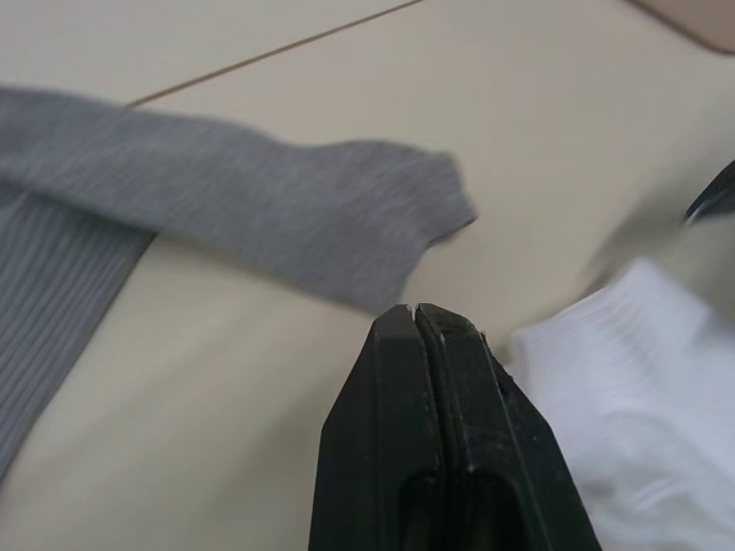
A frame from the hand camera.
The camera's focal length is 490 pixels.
So how far away from us is the spot at pixel column 20, row 389 in this picture, in m? A rough figure will do. Reply in plain English.
Depth: 0.16 m.
Depth estimate for the spot at pixel column 453, row 250, please. (Unit: m) A rough figure will do. Reply in plain English.
I'd estimate 0.20 m.
I'd like to know which is nearer the camera: the spot at pixel column 675, row 16 or the spot at pixel column 401, row 339. Reply in plain English.
The closer one is the spot at pixel column 401, row 339.
Depth of the spot at pixel column 677, row 37 from the viewer, in m? A rough figure will do. Reply in plain English.
Depth: 0.36 m.
Does the spot at pixel column 404, row 422 or the spot at pixel column 438, row 249 sit farther from the camera? Reply in plain English.
The spot at pixel column 438, row 249 lies farther out.
